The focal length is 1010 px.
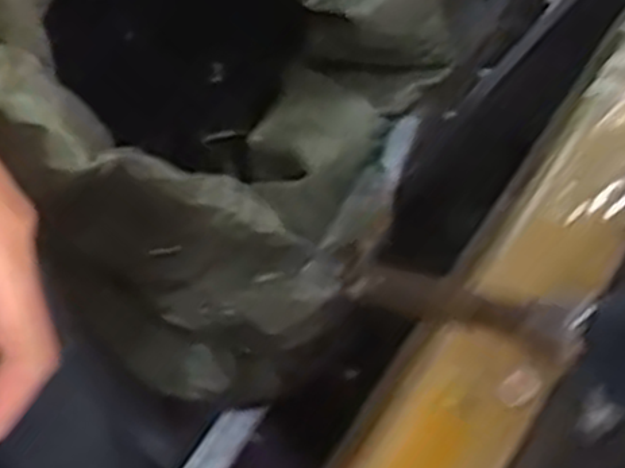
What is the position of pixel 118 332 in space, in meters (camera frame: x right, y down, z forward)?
(-0.141, 0.072, 0.725)

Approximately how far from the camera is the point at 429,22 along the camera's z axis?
68.1 cm

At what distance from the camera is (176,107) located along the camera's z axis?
0.825 metres

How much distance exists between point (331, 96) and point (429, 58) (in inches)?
2.64

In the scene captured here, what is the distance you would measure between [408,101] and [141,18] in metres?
0.229

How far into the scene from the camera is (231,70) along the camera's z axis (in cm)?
76.6

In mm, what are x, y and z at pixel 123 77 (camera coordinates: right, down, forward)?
(-160, -133, 840)

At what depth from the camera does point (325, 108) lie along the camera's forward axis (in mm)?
650

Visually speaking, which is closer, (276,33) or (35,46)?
(35,46)

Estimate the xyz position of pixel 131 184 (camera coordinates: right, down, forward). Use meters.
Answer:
(-0.107, -0.029, 0.591)

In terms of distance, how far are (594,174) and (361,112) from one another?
415 millimetres

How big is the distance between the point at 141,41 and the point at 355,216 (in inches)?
9.69

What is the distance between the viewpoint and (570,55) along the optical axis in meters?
0.650

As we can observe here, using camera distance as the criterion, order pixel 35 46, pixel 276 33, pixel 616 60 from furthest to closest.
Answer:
1. pixel 276 33
2. pixel 35 46
3. pixel 616 60

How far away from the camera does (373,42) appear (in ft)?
2.154

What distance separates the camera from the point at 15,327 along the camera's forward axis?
0.969 ft

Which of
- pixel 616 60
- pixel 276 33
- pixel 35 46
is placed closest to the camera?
pixel 616 60

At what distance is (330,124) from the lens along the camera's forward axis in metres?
0.634

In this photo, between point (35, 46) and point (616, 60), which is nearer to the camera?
point (616, 60)

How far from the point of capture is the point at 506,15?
966mm

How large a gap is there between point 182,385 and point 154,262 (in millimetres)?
138

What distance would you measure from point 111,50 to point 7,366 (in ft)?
1.874
